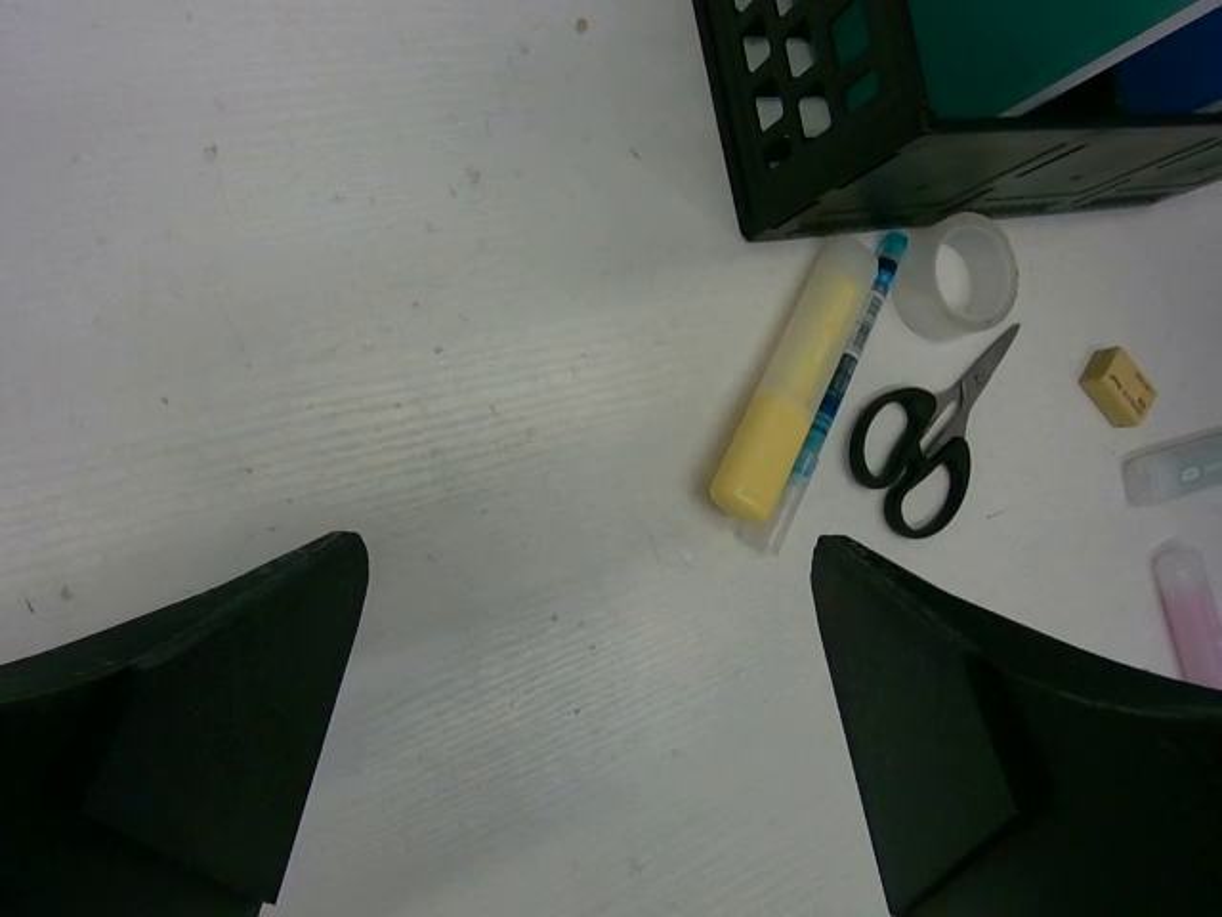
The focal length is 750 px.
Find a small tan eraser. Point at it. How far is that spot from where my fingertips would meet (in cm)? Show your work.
Where the fingertips would meet: pixel (586, 550), depth: about 14.9 cm
Small tan eraser: pixel (1117, 384), depth: about 33.3 cm
Ahead = object depth - fingertip depth = 33.3 - 14.9 = 18.4 cm
Right of the fingertips: about 23.2 cm
Down from the fingertips: about -5.4 cm
Distance = sqrt(ahead^2 + right^2 + down^2) = sqrt(18.4^2 + 23.2^2 + (-5.4)^2) = 30.1 cm
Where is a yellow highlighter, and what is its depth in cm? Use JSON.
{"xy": [783, 398], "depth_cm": 25.8}
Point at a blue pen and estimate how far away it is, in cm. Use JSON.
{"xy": [854, 354], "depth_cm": 28.0}
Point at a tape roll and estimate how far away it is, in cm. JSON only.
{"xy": [959, 277], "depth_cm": 30.3}
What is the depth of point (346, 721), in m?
0.212
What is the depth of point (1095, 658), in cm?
8.6
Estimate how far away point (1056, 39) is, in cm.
20.5
